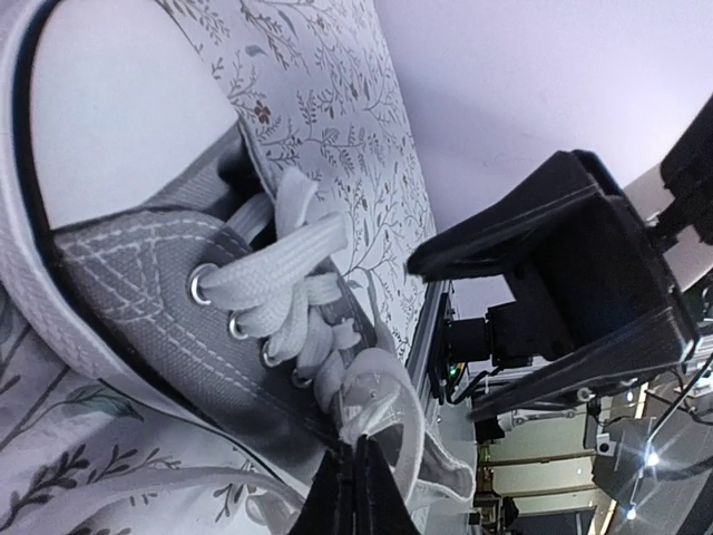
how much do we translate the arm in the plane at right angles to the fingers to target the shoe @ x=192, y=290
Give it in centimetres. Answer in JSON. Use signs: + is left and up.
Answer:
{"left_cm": 3.3, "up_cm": 5.1}
